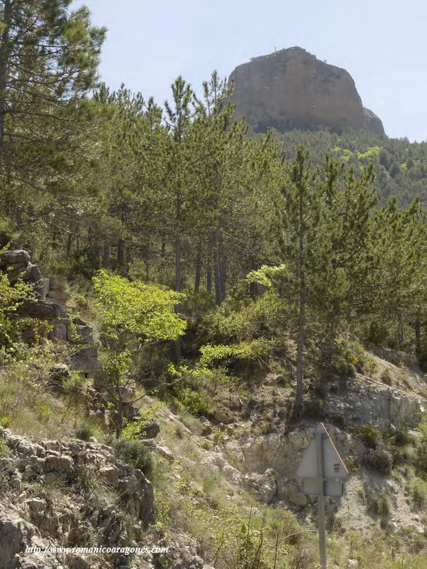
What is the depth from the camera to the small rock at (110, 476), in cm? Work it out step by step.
Opposite edges: (112, 465), (112, 485)
True size across the line of sight ≈ 28.3 cm
Size in the image = 485 - 465 = 20 px
Focal length ≈ 500 px
Distance = focal length · true size / size in the image = 500 · 28.3 / 20 = 707.5 cm
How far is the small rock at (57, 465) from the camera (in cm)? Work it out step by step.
Opposite edges: (44, 463), (73, 465)
True size across the line of sight ≈ 37.5 cm
Size in the image = √((73 - 44)² + (465 - 463)²) = 29 px
Distance = focal length · true size / size in the image = 500 · 37.5 / 29 = 646.6 cm
